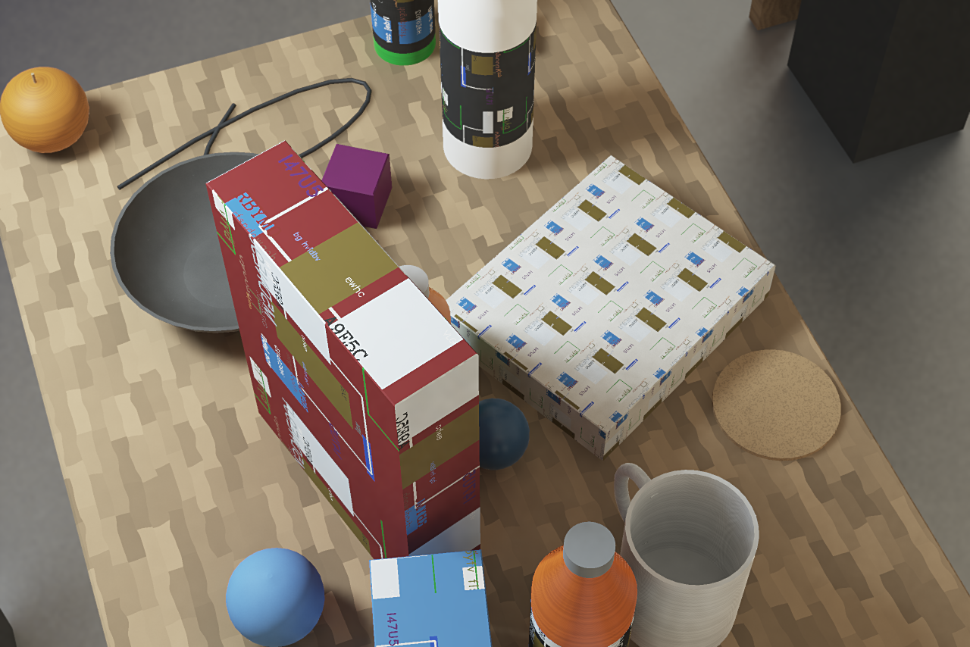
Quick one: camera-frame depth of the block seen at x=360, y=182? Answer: 1.3 m
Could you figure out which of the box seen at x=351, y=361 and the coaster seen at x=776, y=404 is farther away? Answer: the coaster
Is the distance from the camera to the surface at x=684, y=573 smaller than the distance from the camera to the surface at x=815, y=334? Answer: yes
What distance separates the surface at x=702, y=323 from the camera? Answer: 1.2 m
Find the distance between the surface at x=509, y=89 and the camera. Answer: 1.2 m
